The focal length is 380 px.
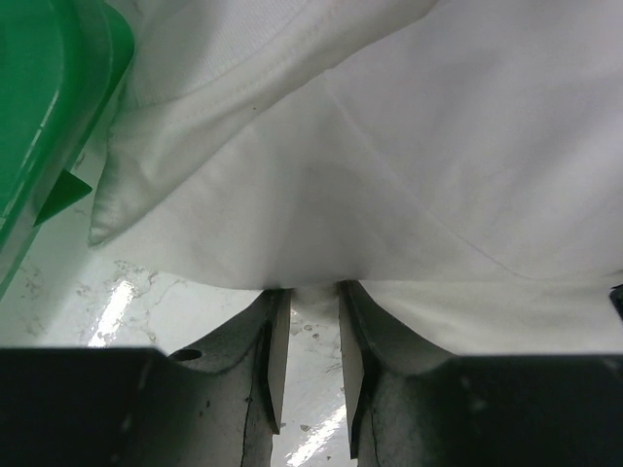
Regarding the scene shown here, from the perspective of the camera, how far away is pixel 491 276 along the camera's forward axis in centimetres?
14.9

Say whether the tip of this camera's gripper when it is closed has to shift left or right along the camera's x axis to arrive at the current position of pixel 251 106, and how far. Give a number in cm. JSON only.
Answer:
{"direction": "left", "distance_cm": 1.9}

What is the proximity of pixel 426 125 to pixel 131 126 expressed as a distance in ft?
0.315

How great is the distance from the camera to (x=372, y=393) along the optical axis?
6.8 cm

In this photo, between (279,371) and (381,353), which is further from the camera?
(279,371)

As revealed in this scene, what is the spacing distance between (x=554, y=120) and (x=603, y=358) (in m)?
0.115

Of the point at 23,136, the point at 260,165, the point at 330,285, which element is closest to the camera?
the point at 23,136

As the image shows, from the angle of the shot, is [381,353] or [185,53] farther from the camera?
[185,53]

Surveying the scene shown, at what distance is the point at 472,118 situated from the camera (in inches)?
4.90

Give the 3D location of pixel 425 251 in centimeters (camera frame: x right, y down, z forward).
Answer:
(4.1, 0.6, 14.4)

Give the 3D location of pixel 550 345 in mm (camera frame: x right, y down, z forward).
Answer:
(101, 48, 163)

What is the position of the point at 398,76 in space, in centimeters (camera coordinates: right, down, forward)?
(2.6, -5.0, 12.0)

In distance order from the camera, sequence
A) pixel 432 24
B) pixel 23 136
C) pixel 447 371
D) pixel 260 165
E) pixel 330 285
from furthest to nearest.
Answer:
pixel 330 285 > pixel 260 165 > pixel 432 24 > pixel 23 136 > pixel 447 371

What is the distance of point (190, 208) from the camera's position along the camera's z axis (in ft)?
0.445

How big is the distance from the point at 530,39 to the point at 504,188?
4.7 cm

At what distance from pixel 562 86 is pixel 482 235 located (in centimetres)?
5.5

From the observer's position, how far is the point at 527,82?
11.9cm

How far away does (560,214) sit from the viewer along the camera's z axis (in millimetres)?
135

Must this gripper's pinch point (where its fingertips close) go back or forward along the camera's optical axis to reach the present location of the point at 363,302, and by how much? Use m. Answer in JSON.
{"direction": "back", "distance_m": 0.037}

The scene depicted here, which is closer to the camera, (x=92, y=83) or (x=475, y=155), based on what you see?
(x=92, y=83)

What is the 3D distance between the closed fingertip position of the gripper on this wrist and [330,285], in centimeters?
0.9

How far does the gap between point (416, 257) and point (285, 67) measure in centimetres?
8.2

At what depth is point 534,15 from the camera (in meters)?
0.111

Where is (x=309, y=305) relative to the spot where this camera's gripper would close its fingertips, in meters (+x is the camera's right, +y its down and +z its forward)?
(-0.002, 0.011, 0.010)

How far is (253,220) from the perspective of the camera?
0.459 ft

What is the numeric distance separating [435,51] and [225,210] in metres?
0.086

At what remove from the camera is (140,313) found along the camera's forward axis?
0.521 ft
